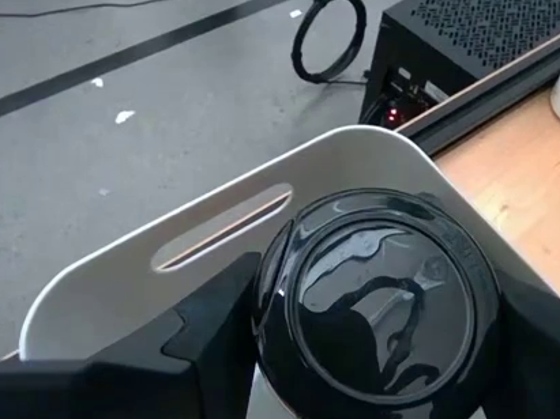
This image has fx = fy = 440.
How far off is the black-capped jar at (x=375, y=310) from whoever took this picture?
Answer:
7.7 centimetres
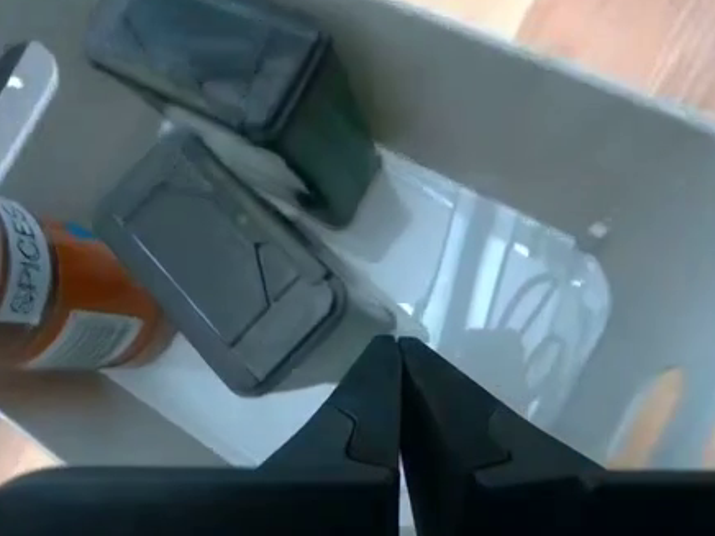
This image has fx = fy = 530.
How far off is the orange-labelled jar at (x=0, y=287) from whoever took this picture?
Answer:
11.4 centimetres
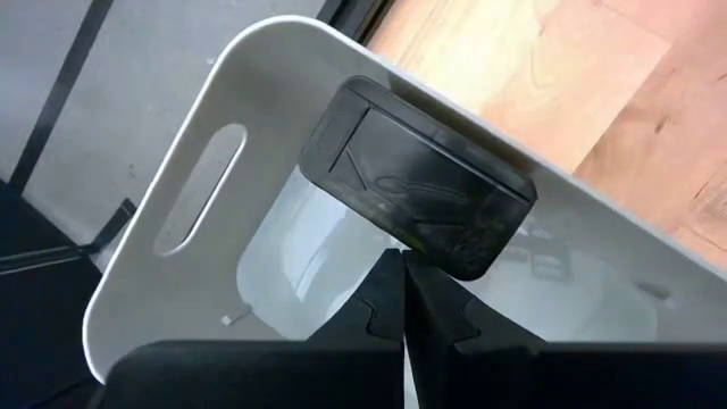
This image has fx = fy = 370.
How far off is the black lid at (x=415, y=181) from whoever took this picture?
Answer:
8.8 centimetres
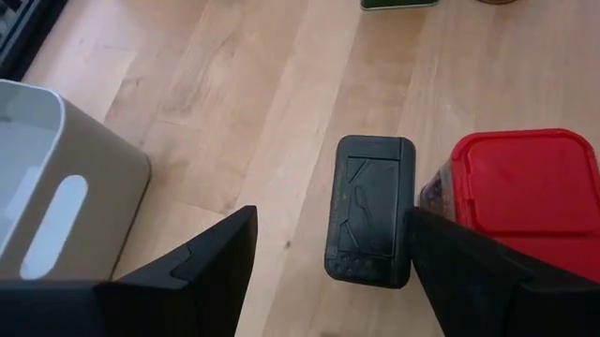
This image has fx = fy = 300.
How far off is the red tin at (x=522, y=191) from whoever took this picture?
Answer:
10.5 centimetres
